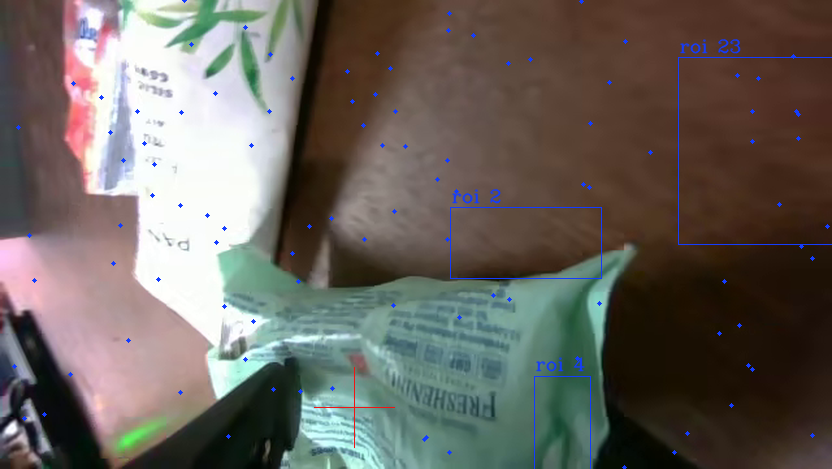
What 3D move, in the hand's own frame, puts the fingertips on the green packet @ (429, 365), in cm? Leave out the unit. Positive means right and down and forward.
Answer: +0.4, -1.5, -1.0
